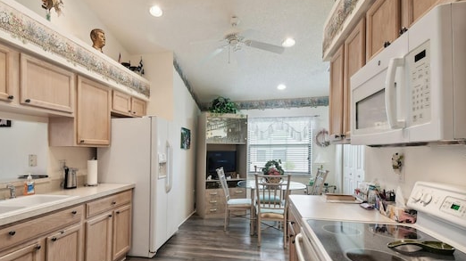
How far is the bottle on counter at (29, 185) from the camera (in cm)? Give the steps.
Edges: (29, 174), (29, 194)
True span: about 18.6 cm
Span in pixels = 194 - 174 = 20 px
Focal length: about 250 px
Depth = focal length * true span / span in pixels = 250 * 18.6 / 20 = 232.5 cm
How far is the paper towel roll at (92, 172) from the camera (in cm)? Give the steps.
Edges: (92, 159), (92, 185)
True span: about 31.5 cm
Span in pixels = 185 - 159 = 26 px
Depth = focal length * true span / span in pixels = 250 * 31.5 / 26 = 302.9 cm
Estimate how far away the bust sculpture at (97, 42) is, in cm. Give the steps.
Edges: (98, 28), (98, 51)
True span: about 26.9 cm
Span in pixels = 51 - 28 = 23 px
Depth = focal length * true span / span in pixels = 250 * 26.9 / 23 = 292.4 cm
